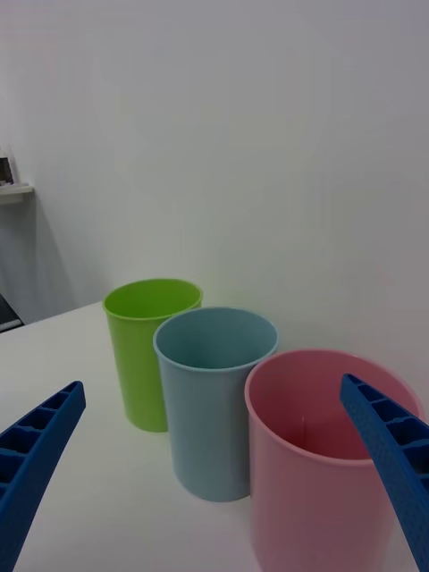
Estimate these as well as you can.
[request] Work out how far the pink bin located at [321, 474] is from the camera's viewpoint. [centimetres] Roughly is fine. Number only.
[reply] 29
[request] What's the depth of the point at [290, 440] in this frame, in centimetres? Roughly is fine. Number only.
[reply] 44
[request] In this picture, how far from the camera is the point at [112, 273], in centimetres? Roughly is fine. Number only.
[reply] 109
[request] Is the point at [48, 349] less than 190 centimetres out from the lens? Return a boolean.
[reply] True
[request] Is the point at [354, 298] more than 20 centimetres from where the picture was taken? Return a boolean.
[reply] True
